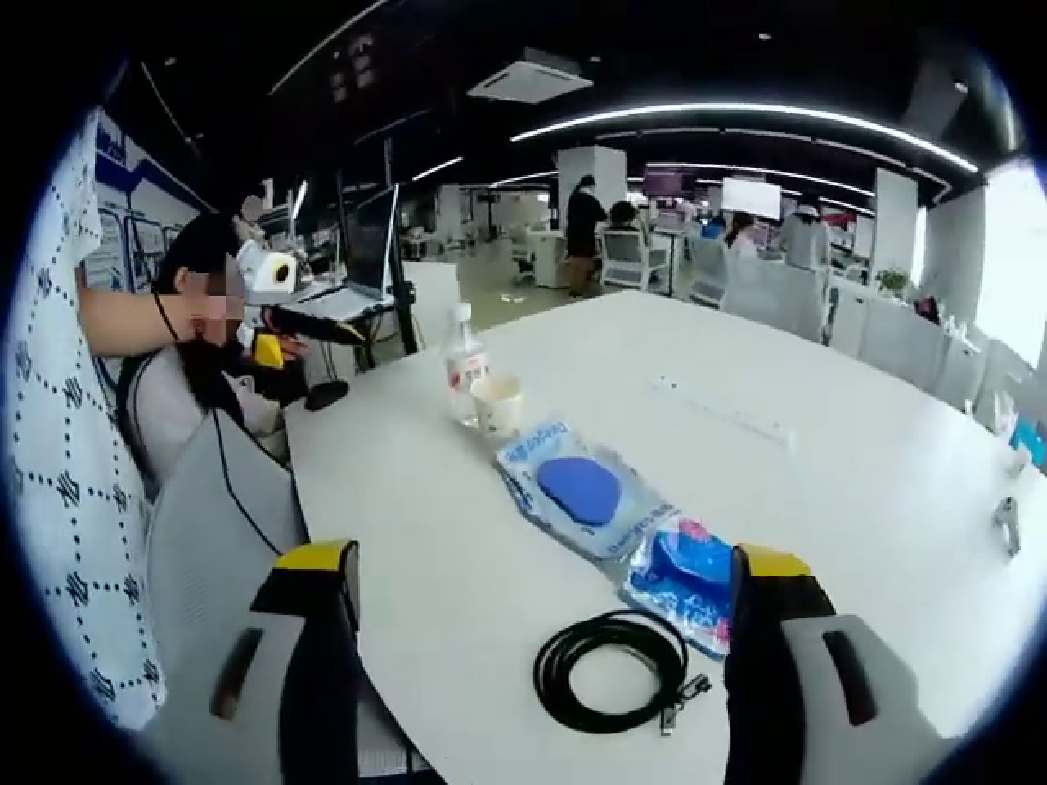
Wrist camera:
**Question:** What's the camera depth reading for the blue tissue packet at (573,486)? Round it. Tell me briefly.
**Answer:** Close to 0.38 m.

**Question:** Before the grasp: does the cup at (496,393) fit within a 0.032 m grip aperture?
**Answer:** nope

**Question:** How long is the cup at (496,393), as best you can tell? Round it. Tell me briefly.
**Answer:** Around 0.09 m long.

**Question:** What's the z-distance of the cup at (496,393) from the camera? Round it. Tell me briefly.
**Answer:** About 0.46 m from the camera.

